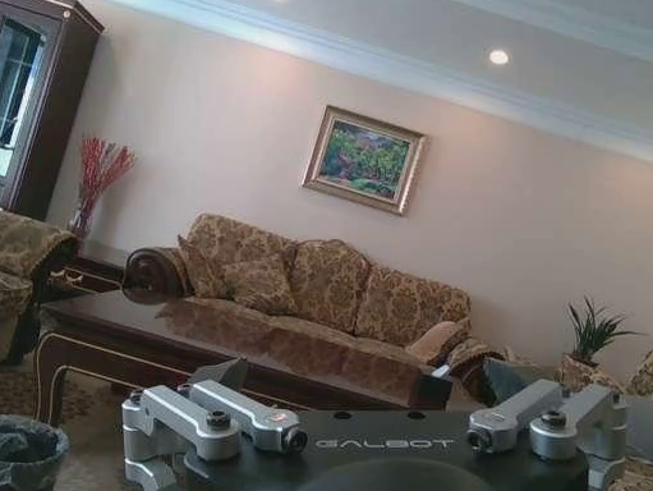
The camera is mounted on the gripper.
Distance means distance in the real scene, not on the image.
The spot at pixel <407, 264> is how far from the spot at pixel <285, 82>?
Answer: 1.67 meters
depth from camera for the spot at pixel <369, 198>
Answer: 3.82 meters
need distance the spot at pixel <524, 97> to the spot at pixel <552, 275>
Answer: 1.39 meters
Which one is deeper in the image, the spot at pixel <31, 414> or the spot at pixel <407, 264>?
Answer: The spot at pixel <407, 264>
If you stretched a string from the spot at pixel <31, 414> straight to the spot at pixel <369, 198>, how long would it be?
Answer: 2.58 meters
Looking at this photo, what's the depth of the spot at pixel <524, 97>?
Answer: 3.79 meters
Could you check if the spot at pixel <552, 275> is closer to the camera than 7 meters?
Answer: Yes
